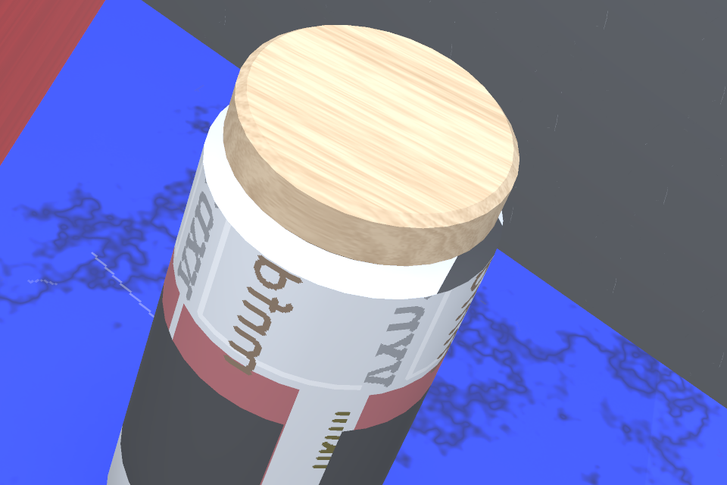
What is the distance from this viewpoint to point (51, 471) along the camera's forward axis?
1.406 feet

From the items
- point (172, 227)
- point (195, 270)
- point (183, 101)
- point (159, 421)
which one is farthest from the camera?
point (183, 101)

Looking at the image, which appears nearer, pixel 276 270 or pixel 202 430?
pixel 276 270

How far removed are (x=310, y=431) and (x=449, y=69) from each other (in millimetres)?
85

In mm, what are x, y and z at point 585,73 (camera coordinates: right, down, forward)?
(103, -78, 754)

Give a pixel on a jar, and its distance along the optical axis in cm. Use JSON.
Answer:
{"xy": [319, 265], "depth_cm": 32.6}

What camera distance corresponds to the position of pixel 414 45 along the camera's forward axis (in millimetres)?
357

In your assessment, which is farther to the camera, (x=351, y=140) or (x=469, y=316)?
(x=469, y=316)

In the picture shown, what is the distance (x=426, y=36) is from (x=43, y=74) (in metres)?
0.531

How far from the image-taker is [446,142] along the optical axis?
0.336 metres

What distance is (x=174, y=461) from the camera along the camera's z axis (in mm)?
378

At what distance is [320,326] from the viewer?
1.093 feet

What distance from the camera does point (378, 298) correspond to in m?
0.327

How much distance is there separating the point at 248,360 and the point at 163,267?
0.496 feet

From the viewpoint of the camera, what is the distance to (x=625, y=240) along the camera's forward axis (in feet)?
2.580

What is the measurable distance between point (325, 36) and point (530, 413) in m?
0.182

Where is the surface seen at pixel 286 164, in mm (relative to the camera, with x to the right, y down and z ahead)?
(-15, -15, 318)

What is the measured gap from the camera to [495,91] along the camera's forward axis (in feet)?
2.585
